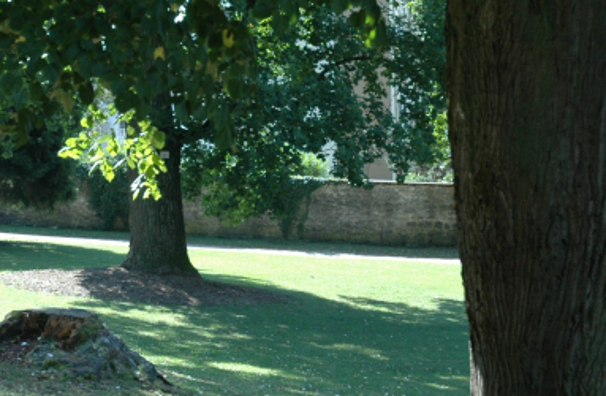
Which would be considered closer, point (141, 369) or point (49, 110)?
point (49, 110)

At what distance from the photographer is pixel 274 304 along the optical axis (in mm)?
19475

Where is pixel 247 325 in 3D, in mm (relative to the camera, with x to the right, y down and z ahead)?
(-963, 2217, 16610)

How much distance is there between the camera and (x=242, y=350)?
14.2 metres

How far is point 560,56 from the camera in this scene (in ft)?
11.8

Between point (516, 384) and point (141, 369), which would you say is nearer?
point (516, 384)

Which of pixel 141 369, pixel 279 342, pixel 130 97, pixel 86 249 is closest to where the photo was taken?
pixel 130 97

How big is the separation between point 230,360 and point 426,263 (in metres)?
17.1

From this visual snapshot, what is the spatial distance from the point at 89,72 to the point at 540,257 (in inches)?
70.7

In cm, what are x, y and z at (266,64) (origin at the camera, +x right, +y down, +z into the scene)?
(-71, -253, 1846)

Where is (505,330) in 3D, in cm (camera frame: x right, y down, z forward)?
(79, 52, 382)

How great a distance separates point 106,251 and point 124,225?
957 centimetres

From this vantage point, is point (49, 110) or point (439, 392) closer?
point (49, 110)

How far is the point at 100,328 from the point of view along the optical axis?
1118 centimetres

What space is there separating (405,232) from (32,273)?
17879 mm

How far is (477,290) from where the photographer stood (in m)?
3.93

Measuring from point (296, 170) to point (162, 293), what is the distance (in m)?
3.68

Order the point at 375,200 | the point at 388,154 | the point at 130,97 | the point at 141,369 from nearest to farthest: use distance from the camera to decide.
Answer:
the point at 130,97 < the point at 141,369 < the point at 388,154 < the point at 375,200

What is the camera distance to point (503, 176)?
3.72 meters

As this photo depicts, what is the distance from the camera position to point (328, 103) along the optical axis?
720 inches

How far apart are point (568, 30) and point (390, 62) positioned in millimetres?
15429

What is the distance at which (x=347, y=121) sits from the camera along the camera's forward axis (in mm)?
18311

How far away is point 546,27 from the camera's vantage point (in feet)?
11.8
